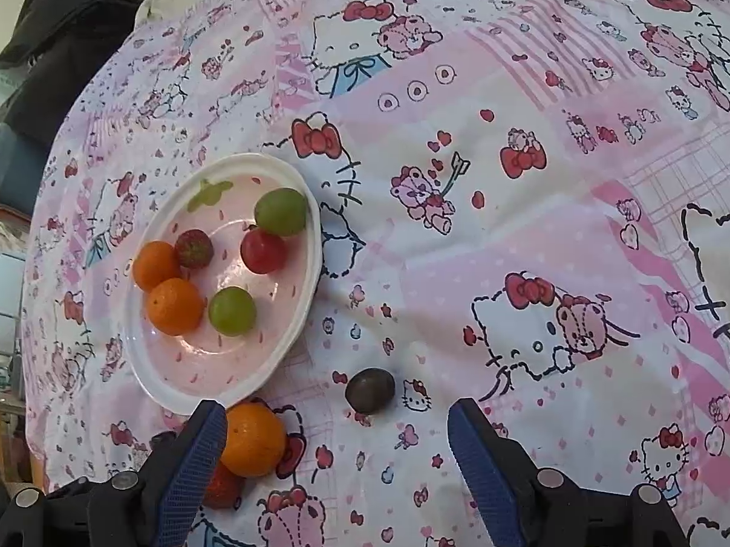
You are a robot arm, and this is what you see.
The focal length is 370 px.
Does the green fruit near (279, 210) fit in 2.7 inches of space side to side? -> Yes
